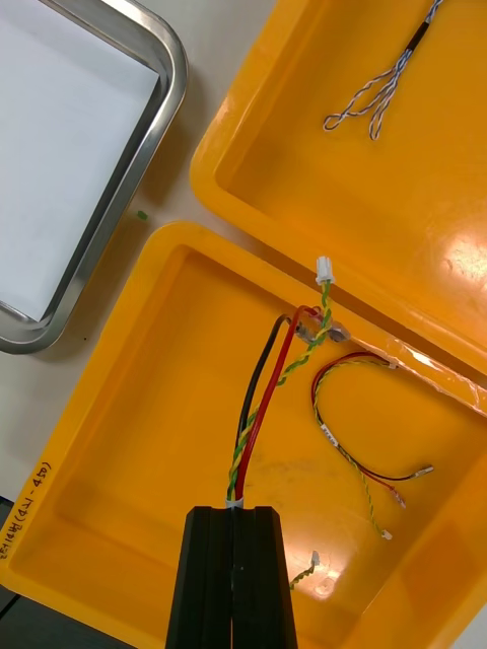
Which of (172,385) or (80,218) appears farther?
(172,385)

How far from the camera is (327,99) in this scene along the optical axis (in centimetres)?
28.6

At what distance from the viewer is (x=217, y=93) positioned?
29.1 centimetres

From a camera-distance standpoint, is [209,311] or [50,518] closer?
[209,311]

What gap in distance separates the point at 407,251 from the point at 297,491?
0.725 ft

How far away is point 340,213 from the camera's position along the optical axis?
0.991 ft

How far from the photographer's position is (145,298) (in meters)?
0.254

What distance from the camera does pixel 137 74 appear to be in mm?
286

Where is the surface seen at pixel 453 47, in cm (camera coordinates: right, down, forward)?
(15.3, -19.5, 27.8)

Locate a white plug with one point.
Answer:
(325, 269)

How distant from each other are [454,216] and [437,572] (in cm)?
28.9

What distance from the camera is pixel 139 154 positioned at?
0.272 meters

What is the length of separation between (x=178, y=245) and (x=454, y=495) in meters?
0.319

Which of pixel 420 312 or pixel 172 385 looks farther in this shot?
pixel 172 385

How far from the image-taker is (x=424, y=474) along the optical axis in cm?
34.3

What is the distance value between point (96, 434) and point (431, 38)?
1.301 feet

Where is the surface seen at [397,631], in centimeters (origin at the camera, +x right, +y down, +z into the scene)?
(13.8, 26.0, 33.5)

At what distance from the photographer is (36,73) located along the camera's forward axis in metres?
0.287
